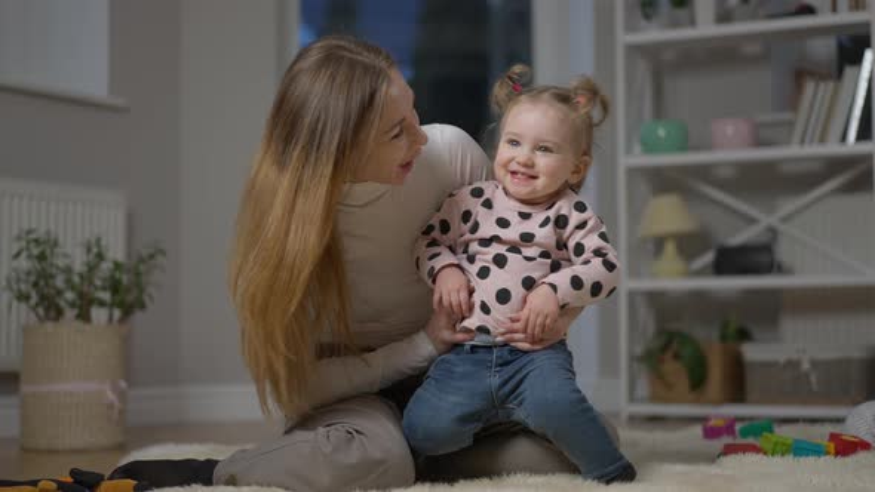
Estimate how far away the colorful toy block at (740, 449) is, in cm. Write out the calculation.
Endpoints: (719, 452), (762, 449)
Actual size ≈ 7.5 cm
Size in pixels = √((762 − 719)² + (452 − 449)²) = 43 px
Focal length ≈ 1100 px
Depth = focal length × actual size / size in pixels = 1100 × 7.5 / 43 = 191.9 cm
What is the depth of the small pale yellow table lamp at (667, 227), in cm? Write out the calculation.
Endpoints: (669, 192), (669, 278)
Actual size ≈ 25.4 cm
Size in pixels = 278 − 192 = 86 px
Depth = focal length × actual size / size in pixels = 1100 × 25.4 / 86 = 324.9 cm
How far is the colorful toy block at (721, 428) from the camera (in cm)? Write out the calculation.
Endpoints: (701, 428), (735, 428)
Actual size ≈ 7.4 cm
Size in pixels = 735 − 701 = 34 px
Depth = focal length × actual size / size in pixels = 1100 × 7.4 / 34 = 239.4 cm
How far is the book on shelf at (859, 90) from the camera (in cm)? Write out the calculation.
Endpoints: (870, 47), (849, 144)
Actual size ≈ 27.8 cm
Size in pixels = √((870 − 849)² + (144 − 47)²) = 99 px
Depth = focal length × actual size / size in pixels = 1100 × 27.8 / 99 = 308.9 cm
